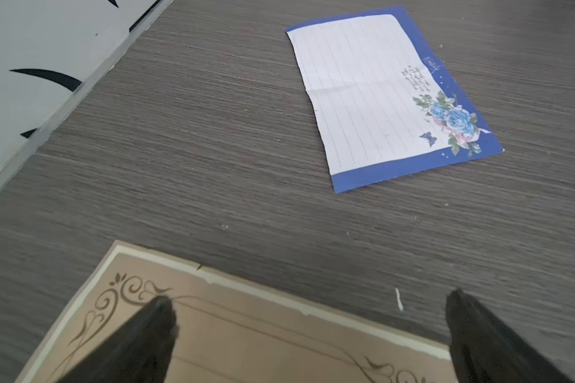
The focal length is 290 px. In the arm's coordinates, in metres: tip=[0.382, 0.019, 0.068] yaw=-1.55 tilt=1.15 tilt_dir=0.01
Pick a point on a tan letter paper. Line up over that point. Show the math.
Tan letter paper: at (265, 362)
Where the gripper would land: (303, 334)
Gap right in the picture: about -0.016 m
Gap up in the picture: about -0.010 m
Picture right, in the arm's axes = (cos(yaw), sin(yaw)) = (cos(-1.55), sin(-1.55)) = (0.021, -1.000)
Picture up, in the arm's axes = (-sin(yaw), cos(yaw)) = (1.000, 0.021)
Move = gap right * picture right + gap up * picture up = -0.016 * (0.021, -1.000) + (-0.010) * (1.000, 0.021) = (-0.010, 0.016) m
Target = tip + move = (0.382, 0.019) + (-0.010, 0.016) = (0.372, 0.035) m
Distance to move = sqrt((-0.010)^2 + 0.016^2) = 0.019 m
Lined up to begin with (within 0.02 m)? 0.019 < 0.02, so yes
